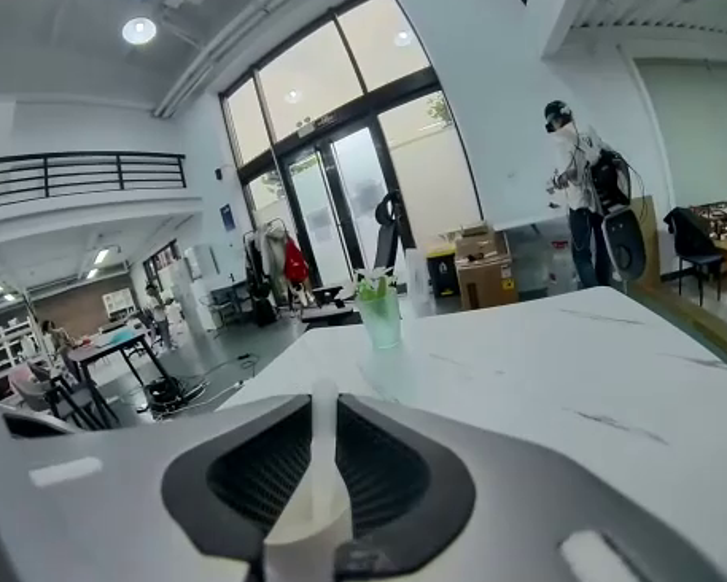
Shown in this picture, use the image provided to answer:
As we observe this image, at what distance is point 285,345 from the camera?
2380mm

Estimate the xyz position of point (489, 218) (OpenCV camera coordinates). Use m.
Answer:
(1.298, -0.719, 2.315)

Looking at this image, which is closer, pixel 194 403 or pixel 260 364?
pixel 194 403

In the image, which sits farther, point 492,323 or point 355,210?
point 355,210

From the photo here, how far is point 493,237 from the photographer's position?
2.119 metres

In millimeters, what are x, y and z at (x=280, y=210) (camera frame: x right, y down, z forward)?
(-1262, -1253, 3442)

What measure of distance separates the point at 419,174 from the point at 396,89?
1.053 metres

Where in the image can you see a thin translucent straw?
[318,452]

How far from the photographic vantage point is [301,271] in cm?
318.1

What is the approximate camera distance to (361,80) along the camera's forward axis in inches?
94.61

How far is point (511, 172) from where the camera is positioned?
2.078 m

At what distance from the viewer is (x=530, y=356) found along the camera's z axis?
291 mm

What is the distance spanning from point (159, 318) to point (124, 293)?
195.8cm

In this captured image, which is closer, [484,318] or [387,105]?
[484,318]

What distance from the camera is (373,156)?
2.769m

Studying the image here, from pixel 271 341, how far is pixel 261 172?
262.4 centimetres

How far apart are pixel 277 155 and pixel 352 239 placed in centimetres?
172.7

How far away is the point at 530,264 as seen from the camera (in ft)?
6.838
